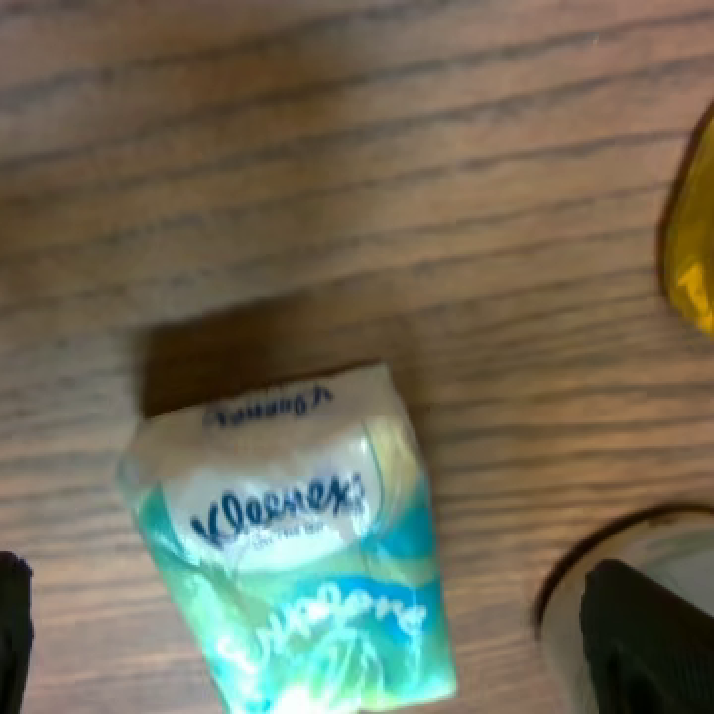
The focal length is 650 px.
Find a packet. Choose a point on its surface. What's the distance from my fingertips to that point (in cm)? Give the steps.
Where the fingertips would meet: pixel (322, 590), depth ≈ 9.5 cm
Packet: pixel (274, 476), depth ≈ 10.7 cm
Forward = object depth - fingertip depth = 10.7 - 9.5 = 1.2 cm
Right of the fingertips ≈ -0.8 cm
Down from the fingertips ≈ -1.4 cm
Straight-line distance = sqrt(forward^2 + right^2 + down^2) = sqrt(1.2^2 + (-0.8)^2 + (-1.4)^2) = 2.0 cm
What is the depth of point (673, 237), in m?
0.13
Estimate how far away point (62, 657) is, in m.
0.16
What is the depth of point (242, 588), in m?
0.11
